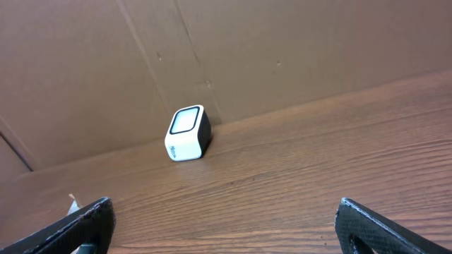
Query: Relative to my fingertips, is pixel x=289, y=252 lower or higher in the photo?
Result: lower
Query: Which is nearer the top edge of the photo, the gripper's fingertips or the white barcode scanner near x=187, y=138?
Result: the white barcode scanner near x=187, y=138
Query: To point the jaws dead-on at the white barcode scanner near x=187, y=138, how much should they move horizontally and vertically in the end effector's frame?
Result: left 8.4cm, down 16.8cm
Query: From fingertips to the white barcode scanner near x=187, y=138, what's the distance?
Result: 42.7cm
